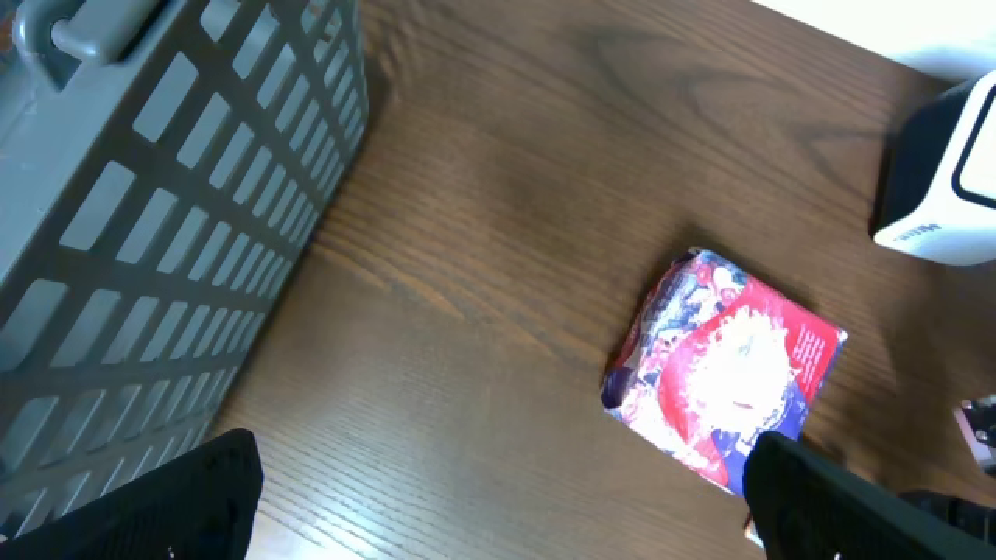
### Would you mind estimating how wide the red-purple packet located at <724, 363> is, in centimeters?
12.2

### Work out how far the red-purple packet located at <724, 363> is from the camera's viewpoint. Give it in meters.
0.322

